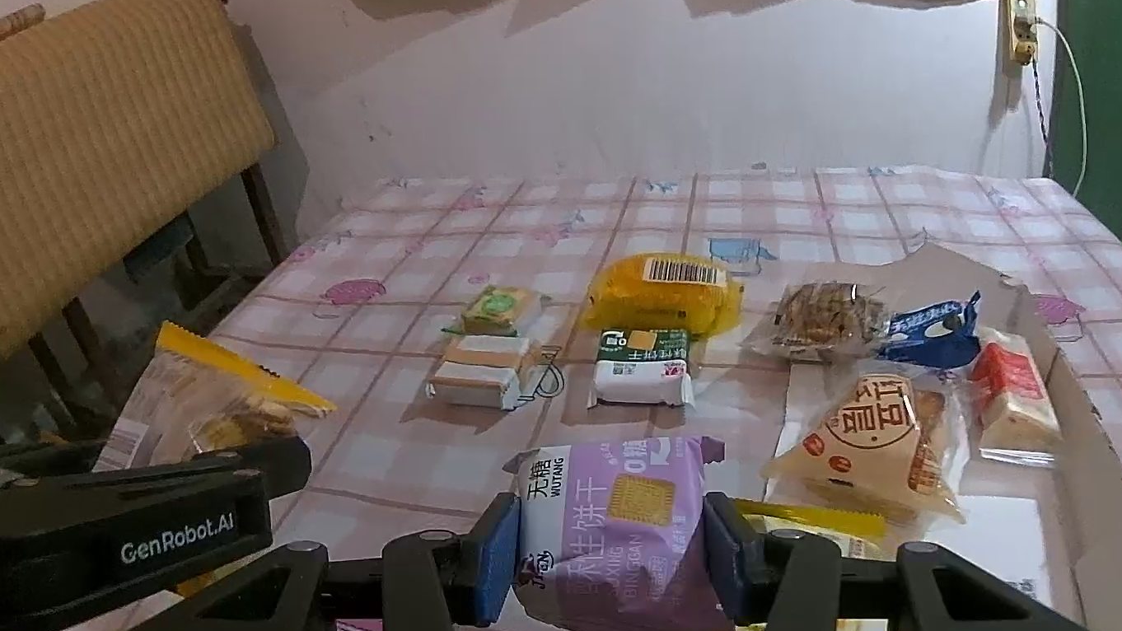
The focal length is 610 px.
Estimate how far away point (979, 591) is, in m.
0.07
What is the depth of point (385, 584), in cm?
7.7
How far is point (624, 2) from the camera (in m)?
0.93
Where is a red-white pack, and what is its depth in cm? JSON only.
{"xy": [1013, 394], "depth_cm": 26.9}
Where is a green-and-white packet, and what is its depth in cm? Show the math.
Location: (642, 369)
Opposite edges: (595, 367), (690, 368)
Size in pixels = sqrt((690 - 595)**2 + (368 - 367)**2) = 95 px
Real size ~ 5.2 cm
Distance = focal length * real size / size in pixels = 610 * 5.2 / 95 = 33.4 cm
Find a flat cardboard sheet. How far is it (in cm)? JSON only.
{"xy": [1050, 497], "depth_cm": 24.4}
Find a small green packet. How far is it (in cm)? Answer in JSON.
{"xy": [498, 311], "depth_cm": 40.3}
